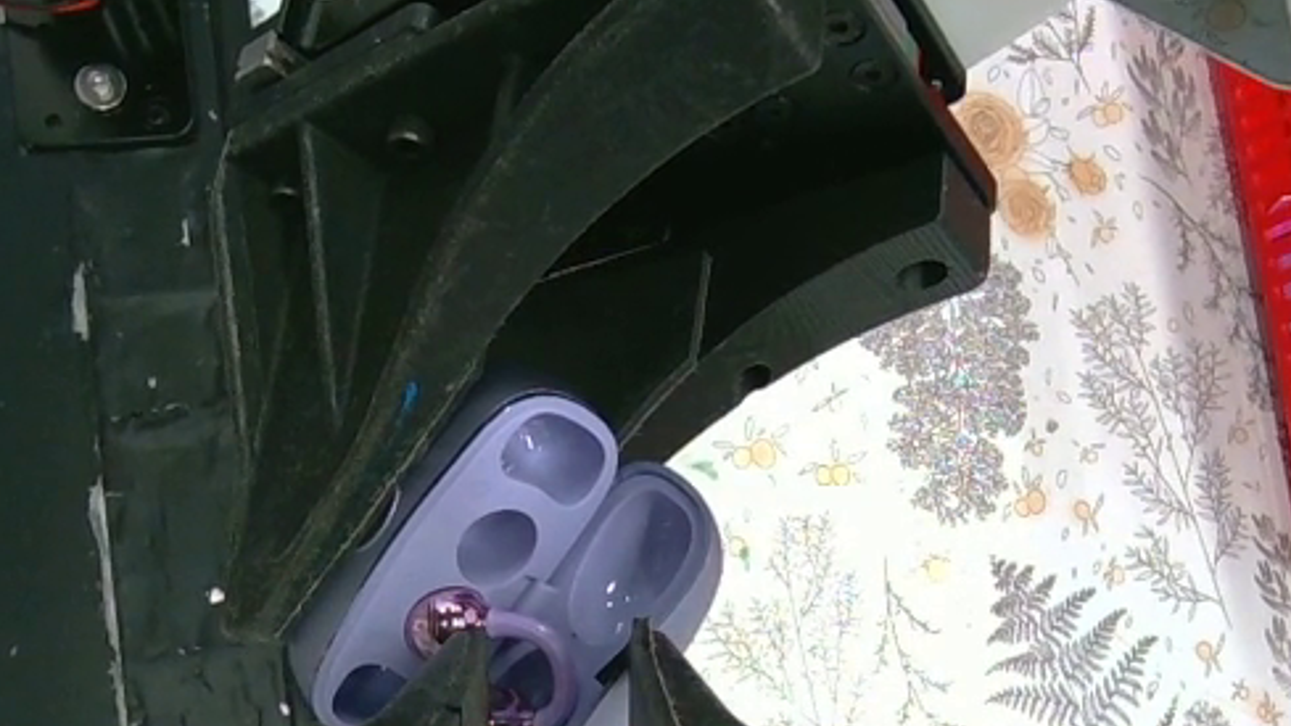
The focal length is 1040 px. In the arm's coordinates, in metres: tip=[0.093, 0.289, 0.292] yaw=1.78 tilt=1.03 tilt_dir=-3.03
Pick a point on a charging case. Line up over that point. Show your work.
Charging case: at (521, 508)
Where the gripper would land: (547, 653)
Error right in the image ~ -0.006 m
Error up in the image ~ 0.022 m
Image right, in the arm's axes = (cos(yaw), sin(yaw)) = (cos(1.78), sin(1.78)) = (-0.208, 0.978)
Image up, in the arm's axes = (-sin(yaw), cos(yaw)) = (-0.978, -0.208)
Move = error right * image right + error up * image up = -0.006 * (-0.208, 0.978) + 0.022 * (-0.978, -0.208) = (-0.020, -0.010) m
Target = tip + move = (0.093, 0.289) + (-0.020, -0.010) = (0.073, 0.279) m
Distance to move = sqrt((-0.020)**2 + (-0.010)**2) = 0.022 m
Lined up to begin with (within 0.02 m)? 0.022 >= 0.02, so no
